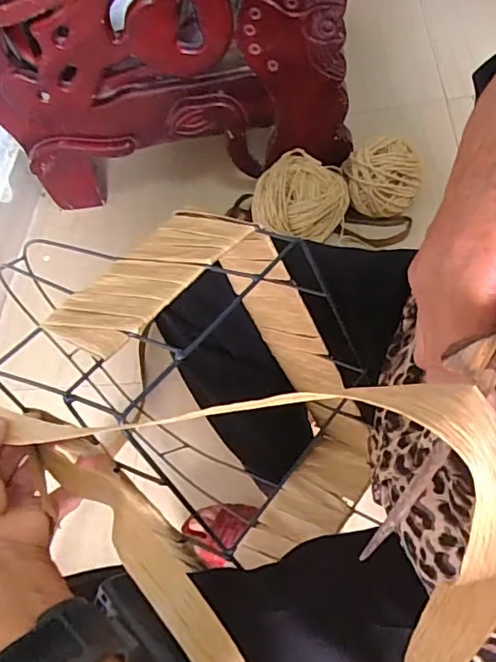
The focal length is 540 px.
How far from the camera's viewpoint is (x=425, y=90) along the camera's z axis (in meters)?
1.574

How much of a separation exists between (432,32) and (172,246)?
1.514m

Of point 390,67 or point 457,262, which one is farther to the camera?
point 390,67

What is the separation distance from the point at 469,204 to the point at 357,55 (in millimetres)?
1484

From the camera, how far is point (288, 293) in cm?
47.0

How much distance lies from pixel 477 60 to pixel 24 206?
4.675 ft

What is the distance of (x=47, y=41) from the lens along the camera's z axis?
0.822 meters

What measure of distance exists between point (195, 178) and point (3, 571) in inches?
40.06

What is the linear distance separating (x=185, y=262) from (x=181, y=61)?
62.1 cm

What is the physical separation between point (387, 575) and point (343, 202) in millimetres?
696

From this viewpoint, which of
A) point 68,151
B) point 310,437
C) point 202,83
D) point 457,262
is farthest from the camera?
point 68,151

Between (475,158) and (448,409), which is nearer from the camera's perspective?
(448,409)

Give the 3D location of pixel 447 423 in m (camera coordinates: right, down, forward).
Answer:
(0.053, 0.024, 0.143)

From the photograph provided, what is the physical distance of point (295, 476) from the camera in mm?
633

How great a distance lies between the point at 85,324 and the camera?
0.398 m

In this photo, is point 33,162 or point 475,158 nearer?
point 475,158

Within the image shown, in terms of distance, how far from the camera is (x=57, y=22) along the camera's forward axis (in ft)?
2.596

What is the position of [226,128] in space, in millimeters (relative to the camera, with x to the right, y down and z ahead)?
(-39, -378, 974)

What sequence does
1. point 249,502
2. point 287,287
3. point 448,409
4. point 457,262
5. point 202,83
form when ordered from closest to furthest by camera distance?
point 448,409 → point 457,262 → point 287,287 → point 249,502 → point 202,83

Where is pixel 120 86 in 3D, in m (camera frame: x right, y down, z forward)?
(-0.233, -0.452, 0.960)

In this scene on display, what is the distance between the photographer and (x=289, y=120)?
956mm

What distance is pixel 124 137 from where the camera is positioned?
1.023 metres

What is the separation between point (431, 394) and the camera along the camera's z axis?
15.1cm
